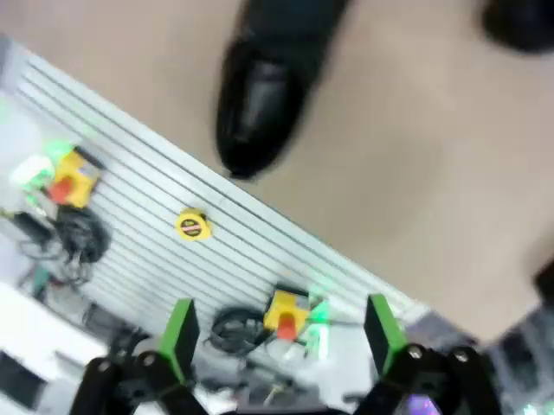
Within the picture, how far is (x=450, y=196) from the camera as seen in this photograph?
356 mm

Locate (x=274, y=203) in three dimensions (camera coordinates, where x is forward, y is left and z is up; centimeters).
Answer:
(37.9, 0.2, 1.1)

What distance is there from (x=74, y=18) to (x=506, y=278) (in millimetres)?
727

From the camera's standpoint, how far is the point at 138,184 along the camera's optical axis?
1.771 ft

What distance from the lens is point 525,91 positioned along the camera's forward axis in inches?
10.58

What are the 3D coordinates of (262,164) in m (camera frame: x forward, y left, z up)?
(0.262, 0.012, 0.040)

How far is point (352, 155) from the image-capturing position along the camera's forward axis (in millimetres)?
338

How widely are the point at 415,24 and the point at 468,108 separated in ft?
0.367

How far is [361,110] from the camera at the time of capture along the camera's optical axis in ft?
1.014

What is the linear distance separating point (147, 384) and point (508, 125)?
1.359 feet

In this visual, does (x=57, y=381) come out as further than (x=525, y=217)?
Yes

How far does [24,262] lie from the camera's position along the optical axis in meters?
0.675

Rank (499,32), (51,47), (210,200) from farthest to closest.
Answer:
(210,200) → (51,47) → (499,32)

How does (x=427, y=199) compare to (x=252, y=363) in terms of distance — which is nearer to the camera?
(x=427, y=199)

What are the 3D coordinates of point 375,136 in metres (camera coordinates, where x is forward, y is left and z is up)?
(0.323, -0.107, 0.083)

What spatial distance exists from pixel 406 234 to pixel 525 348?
2.514 m

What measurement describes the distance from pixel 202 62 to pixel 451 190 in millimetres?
324

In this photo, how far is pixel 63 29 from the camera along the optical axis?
0.863 feet

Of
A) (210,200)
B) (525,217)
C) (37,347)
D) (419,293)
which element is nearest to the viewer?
(525,217)

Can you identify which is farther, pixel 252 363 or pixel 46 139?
pixel 252 363

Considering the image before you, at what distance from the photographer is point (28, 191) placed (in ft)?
1.548

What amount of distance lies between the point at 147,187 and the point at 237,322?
359 millimetres

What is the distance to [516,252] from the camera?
39.5cm
